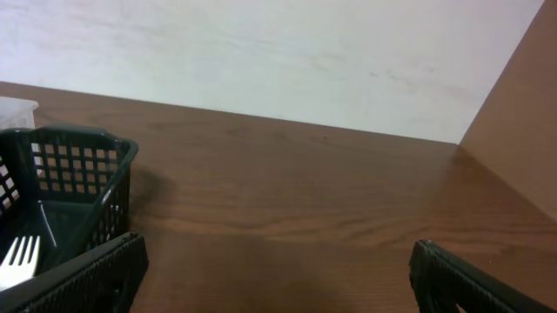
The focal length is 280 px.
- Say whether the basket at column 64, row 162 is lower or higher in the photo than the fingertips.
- Higher.
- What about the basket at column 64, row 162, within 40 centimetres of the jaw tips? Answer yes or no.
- Yes.
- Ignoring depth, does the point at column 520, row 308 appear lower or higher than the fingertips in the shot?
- Lower.
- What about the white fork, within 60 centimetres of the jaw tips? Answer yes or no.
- Yes.
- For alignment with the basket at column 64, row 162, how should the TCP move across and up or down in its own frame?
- 23.3 centimetres to the left, then 6.3 centimetres down.
